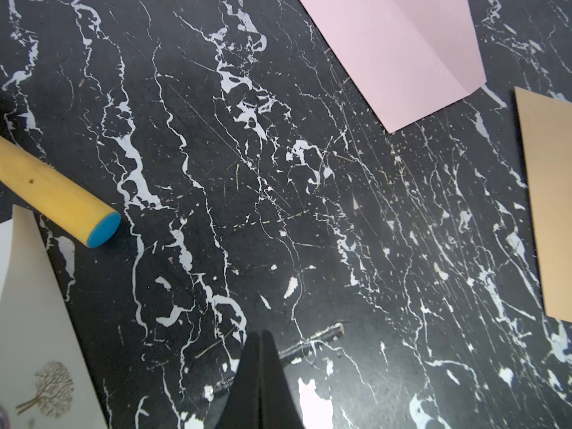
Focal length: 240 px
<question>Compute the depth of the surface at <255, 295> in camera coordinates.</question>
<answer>Roughly 16.3 centimeters from the viewpoint.</answer>
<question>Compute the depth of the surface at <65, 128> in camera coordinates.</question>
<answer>Roughly 15.9 centimeters from the viewpoint.</answer>
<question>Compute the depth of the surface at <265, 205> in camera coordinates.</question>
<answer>Roughly 18.1 centimeters from the viewpoint.</answer>
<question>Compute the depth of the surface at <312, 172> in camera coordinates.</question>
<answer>Roughly 19.8 centimeters from the viewpoint.</answer>
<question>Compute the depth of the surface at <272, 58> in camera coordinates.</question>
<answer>Roughly 22.0 centimeters from the viewpoint.</answer>
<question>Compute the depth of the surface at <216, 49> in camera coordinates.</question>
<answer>Roughly 20.8 centimeters from the viewpoint.</answer>
